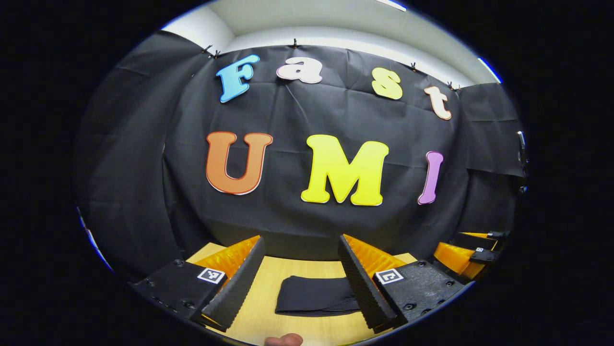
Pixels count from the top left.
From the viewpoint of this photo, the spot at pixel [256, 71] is 56.3 cm away.
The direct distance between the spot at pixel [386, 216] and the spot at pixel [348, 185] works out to 23.4 cm.
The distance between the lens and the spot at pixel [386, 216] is 57.1 cm.
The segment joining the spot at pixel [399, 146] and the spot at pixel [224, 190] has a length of 79.1 cm.
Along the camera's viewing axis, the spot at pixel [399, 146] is 58.3 cm out.
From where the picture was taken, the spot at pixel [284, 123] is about 59.1 cm away.
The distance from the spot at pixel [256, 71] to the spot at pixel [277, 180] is 61.8 cm.
